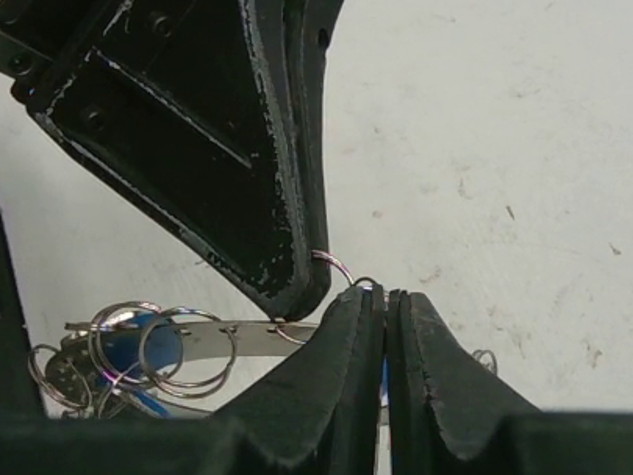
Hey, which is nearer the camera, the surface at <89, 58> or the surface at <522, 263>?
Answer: surface at <89, 58>
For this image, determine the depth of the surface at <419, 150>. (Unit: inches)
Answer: 21.0
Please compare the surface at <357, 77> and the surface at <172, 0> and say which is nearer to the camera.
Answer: surface at <172, 0>
